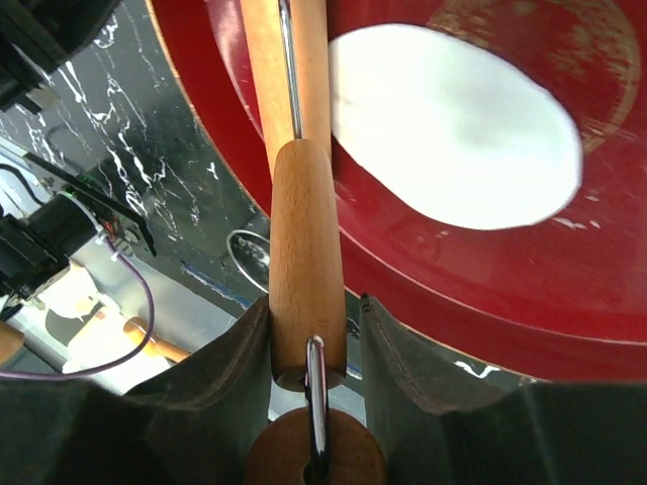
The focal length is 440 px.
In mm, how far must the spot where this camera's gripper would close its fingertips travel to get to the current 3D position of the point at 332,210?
32

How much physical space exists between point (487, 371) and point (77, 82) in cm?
36.5

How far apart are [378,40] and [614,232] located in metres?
0.117

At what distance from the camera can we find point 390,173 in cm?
21.0

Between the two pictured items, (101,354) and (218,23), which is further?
(101,354)

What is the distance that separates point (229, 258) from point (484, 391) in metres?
0.354

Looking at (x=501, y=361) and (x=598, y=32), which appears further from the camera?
(x=501, y=361)

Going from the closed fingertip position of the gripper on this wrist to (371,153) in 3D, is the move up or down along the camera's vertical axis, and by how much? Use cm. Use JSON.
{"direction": "up", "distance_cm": 6.2}

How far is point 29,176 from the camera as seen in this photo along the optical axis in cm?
57.4

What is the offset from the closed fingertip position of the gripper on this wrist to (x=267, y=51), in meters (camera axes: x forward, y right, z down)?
(0.014, -0.014, -0.090)

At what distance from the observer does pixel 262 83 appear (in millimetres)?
174

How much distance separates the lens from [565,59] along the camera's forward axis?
0.445 feet

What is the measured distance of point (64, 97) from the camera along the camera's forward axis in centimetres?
36.0

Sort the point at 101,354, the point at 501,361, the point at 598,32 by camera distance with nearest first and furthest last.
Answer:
the point at 598,32
the point at 501,361
the point at 101,354

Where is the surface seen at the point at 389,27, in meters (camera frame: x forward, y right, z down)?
(0.159, 0.024, -0.078)

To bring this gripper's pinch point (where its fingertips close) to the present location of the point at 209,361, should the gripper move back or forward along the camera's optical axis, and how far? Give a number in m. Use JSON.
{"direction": "back", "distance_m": 0.061}

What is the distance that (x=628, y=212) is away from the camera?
0.524 ft

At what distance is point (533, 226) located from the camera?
188mm

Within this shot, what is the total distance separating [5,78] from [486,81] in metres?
0.155

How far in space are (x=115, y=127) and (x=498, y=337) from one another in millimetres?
318

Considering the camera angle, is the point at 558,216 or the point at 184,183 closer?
the point at 558,216

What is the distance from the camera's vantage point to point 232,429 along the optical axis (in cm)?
8.0

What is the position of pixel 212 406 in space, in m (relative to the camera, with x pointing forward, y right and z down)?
(0.066, -0.017, 0.025)

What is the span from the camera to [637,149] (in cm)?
14.2

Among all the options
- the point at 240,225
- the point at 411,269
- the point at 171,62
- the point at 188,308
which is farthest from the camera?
the point at 188,308

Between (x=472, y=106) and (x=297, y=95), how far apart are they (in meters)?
0.066

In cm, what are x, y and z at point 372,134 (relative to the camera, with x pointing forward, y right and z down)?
(20.0, 2.2, -4.9)
